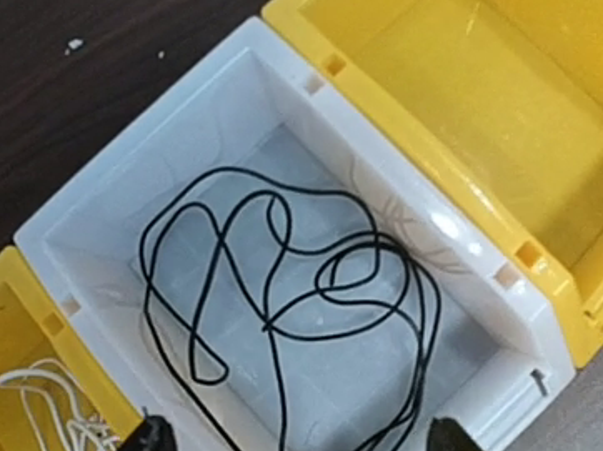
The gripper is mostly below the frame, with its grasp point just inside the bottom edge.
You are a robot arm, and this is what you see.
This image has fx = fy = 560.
[INFO] the bare yellow bin at column 548, row 90 forward distance from tips along the gripper's pointing direction: 7 inches
[INFO] the bare yellow bin at column 548, row 90 offset from gripper (L/R): right by 5 inches
[INFO] Aim at the bare yellow bin at column 548, row 90 image vertical direction: up
